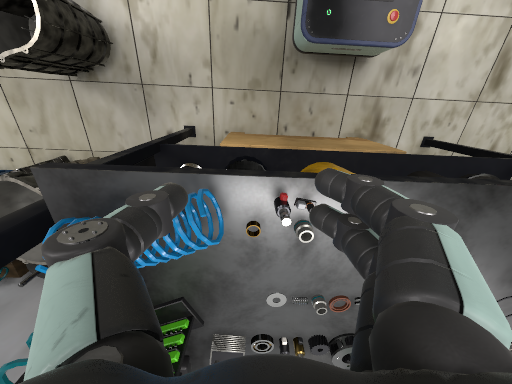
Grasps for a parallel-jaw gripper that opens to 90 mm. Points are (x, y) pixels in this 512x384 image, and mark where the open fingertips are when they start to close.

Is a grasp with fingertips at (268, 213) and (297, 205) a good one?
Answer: Yes

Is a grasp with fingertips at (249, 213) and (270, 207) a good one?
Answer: No

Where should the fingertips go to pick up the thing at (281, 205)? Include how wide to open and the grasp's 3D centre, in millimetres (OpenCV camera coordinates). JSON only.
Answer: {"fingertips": [[272, 212], [293, 206]], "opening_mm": 41, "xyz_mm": [51, 34, 367]}

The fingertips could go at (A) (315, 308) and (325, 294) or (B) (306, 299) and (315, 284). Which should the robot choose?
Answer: A

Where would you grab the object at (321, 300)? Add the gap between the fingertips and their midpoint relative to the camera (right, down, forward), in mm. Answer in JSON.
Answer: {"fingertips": [[308, 303], [328, 298]], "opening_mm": 56, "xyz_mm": [172, 299, 531]}

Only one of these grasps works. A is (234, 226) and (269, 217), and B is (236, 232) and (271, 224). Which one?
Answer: B

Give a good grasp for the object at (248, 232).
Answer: [[241, 227], [265, 227]]

